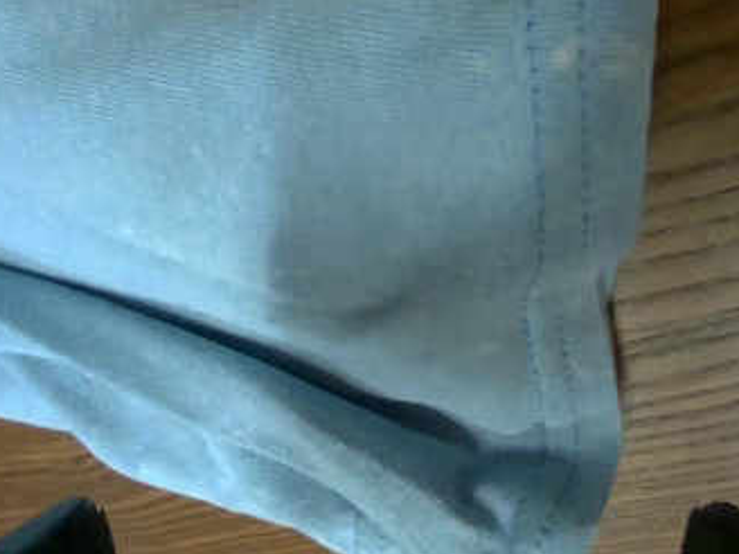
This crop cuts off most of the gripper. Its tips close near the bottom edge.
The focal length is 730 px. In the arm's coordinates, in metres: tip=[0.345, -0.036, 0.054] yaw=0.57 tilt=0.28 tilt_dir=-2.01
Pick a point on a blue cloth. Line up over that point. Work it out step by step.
Blue cloth: pixel (172, 194)
Spot straight below the gripper: (462, 305)
Gap right in the picture: about -0.055 m
Gap up in the picture: about 0.018 m
Picture right, in the arm's axes = (cos(yaw), sin(yaw)) = (cos(0.57), sin(0.57)) = (0.842, 0.540)
Picture up, in the arm's axes = (-sin(yaw), cos(yaw)) = (-0.540, 0.842)
Move = gap right * picture right + gap up * picture up = -0.055 * (0.842, 0.540) + 0.018 * (-0.540, 0.842) = (-0.056, -0.015) m
Goal = tip + move = (0.345, -0.036) + (-0.056, -0.015) = (0.289, -0.051) m
Length of the move = sqrt((-0.056)^2 + (-0.015)^2) = 0.058 m
Lined up already (within 0.02 m)? 0.058 >= 0.02, so no
